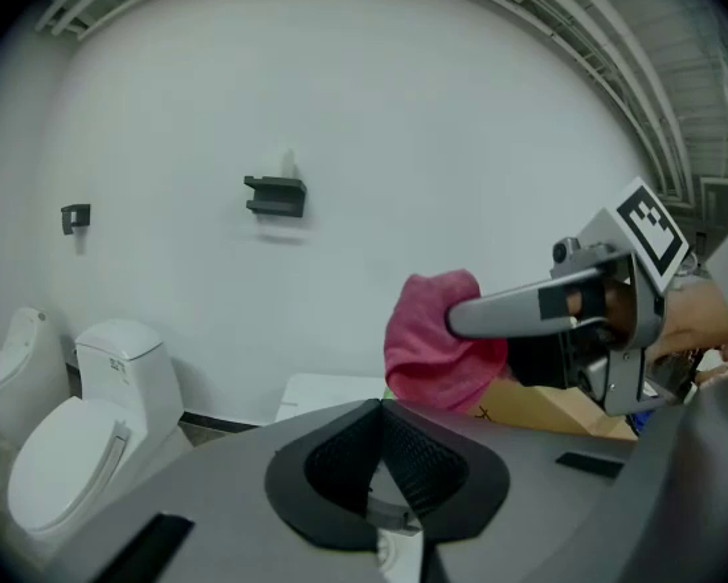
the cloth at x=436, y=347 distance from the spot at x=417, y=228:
0.602 m.
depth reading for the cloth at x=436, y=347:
0.131 m.
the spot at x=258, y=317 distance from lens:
0.680 m.
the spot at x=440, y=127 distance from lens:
0.574 m.
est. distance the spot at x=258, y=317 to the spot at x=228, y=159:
0.555 m.
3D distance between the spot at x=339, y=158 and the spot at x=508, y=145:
0.691 m.
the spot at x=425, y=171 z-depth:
0.612 m.
